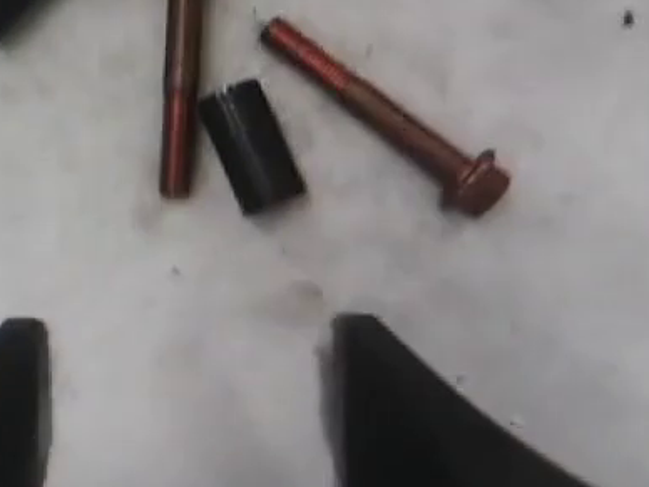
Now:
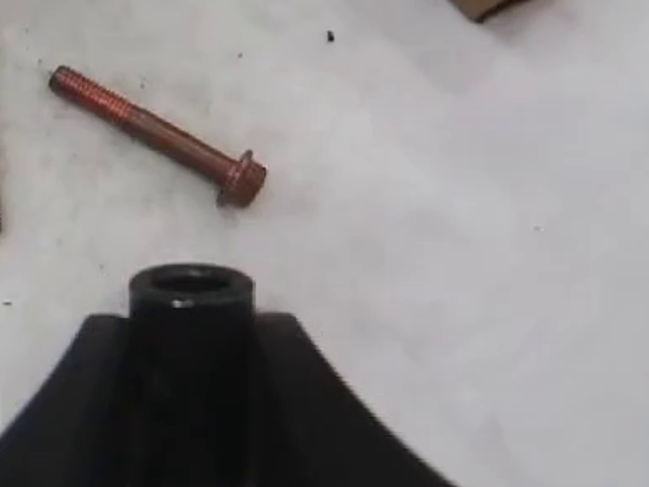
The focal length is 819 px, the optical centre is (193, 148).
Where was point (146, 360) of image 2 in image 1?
moved
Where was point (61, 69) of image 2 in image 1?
[275, 20]
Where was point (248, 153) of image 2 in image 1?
[489, 153]
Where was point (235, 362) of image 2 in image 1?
moved
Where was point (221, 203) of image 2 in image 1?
[444, 204]
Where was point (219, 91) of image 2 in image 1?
[464, 69]
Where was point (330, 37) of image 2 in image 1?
[627, 20]
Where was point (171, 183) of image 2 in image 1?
[385, 170]
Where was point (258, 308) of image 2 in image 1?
[468, 338]
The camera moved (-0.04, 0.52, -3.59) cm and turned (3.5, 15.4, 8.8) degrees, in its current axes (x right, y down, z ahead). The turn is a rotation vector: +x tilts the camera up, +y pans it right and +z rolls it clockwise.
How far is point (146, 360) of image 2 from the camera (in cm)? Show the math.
Same point in image 1: it moved, so can't triangulate
Depth by eye ≈ 11.0 cm
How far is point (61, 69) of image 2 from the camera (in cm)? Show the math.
Same point in image 1: (275, 20)
Lens distortion: small
Corrected for the turn = (275, 20) rotated by (-3.5, -15.4, -8.8) degrees = (37, 76)
Parallax in x = 37 − 61 = -24 px
Pixels from centre = 37 − 193 = -156 px
Depth = (focal length × move right − pixels from centre × move ahead) ÷ parallax = (819 × (-0.04) − (-156) × (-3.59)) ÷ (-24) = (-32.76 − 560.04) ÷ (-24) = -592.8 ÷ (-24) = 24.7 cm
